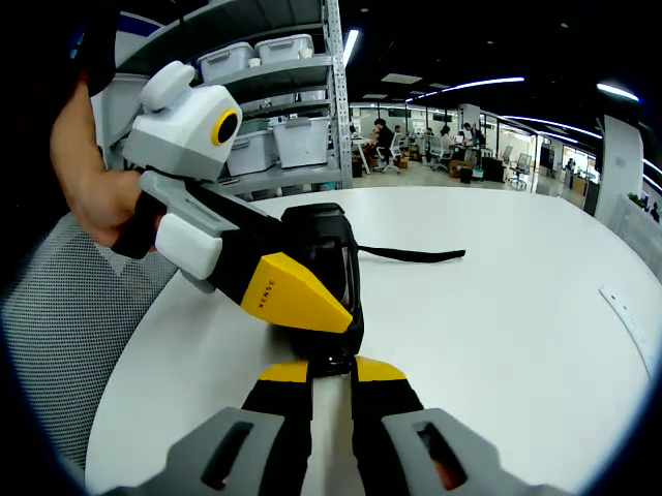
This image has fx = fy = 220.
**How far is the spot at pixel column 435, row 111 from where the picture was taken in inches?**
184.1 inches, roughly.

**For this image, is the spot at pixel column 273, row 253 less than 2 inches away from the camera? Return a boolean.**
false

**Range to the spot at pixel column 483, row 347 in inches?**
Estimated at 4.8 inches.

